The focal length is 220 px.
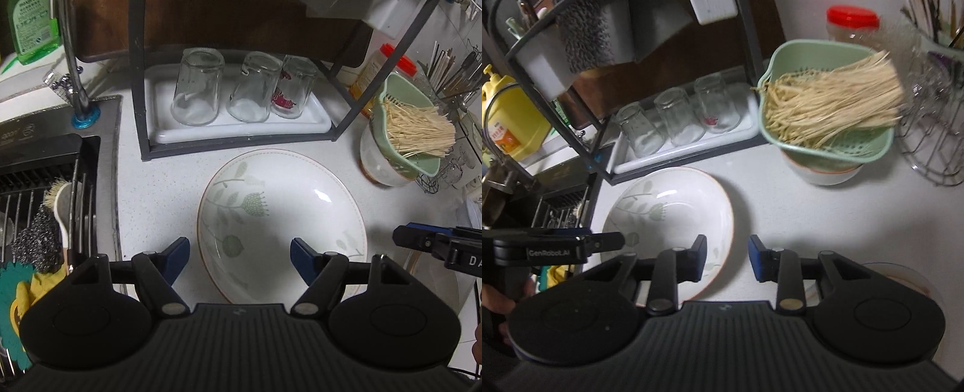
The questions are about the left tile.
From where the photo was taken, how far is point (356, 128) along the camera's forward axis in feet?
1.251

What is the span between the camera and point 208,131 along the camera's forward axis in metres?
0.249

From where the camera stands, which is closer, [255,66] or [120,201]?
[120,201]

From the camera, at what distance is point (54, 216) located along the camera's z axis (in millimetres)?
208

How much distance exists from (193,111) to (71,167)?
172mm

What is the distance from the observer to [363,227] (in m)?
0.227

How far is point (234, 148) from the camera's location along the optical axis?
27.5 centimetres

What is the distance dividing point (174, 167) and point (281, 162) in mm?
118

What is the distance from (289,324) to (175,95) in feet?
0.879

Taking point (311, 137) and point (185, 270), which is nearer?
point (185, 270)

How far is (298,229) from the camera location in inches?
9.49

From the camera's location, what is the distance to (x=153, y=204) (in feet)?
0.706

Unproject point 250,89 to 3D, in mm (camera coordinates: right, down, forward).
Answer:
(13, -131, 279)

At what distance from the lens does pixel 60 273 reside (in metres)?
0.198

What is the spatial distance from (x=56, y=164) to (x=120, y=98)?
0.128 meters

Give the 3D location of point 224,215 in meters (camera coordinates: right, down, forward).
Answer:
(-0.016, 0.025, 0.218)

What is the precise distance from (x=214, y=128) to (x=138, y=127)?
0.091 m

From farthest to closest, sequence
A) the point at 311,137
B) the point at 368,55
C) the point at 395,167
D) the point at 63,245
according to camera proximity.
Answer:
the point at 368,55
the point at 311,137
the point at 395,167
the point at 63,245

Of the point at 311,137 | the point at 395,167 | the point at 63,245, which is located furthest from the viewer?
the point at 311,137

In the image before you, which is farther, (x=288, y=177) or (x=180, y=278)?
(x=288, y=177)

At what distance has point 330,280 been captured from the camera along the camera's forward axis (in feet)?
0.252

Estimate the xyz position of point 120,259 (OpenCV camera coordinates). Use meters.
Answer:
(-0.112, 0.065, 0.182)

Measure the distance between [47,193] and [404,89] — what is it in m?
0.525
